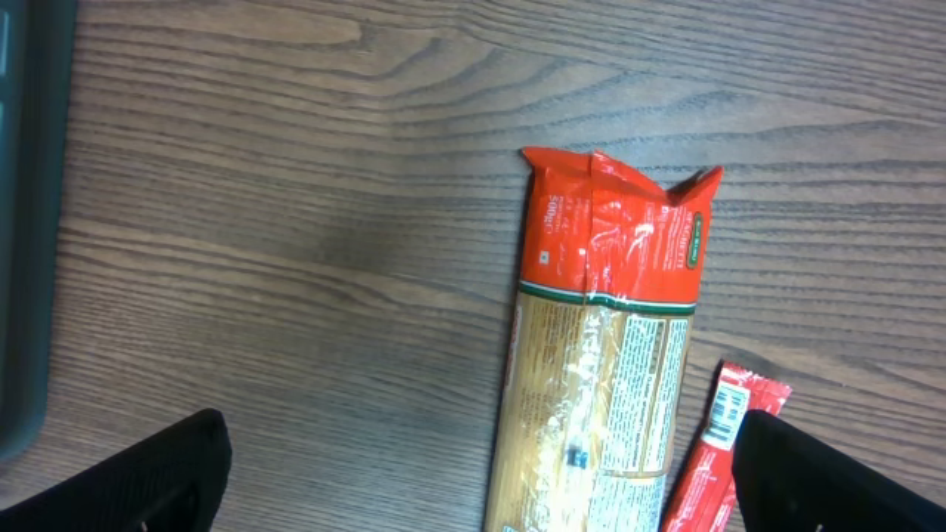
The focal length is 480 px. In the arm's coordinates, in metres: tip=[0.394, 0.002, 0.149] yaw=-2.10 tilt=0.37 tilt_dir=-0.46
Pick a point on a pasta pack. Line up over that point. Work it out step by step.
Pasta pack: pixel (615, 229)
Spot straight below the gripper: (481, 306)
Offset right in the image ≈ 0.057 m
Offset up in the image ≈ 0.041 m
Image right, in the arm's axes = (cos(yaw), sin(yaw)) = (cos(-2.10), sin(-2.10)) = (-0.505, -0.863)
Image up, in the arm's axes = (-sin(yaw), cos(yaw)) = (0.863, -0.505)
Move = offset right × image right + offset up × image up = 0.057 × (-0.505, -0.863) + 0.041 × (0.863, -0.505) = (0.007, -0.070) m
Goal = tip + move = (0.394, 0.002) + (0.007, -0.070) = (0.401, -0.068) m
Distance to move = √(0.007² + (-0.070)²) = 0.070 m
Lined up before the move (within 0.02 m)? 0.070 ≥ 0.02, so no
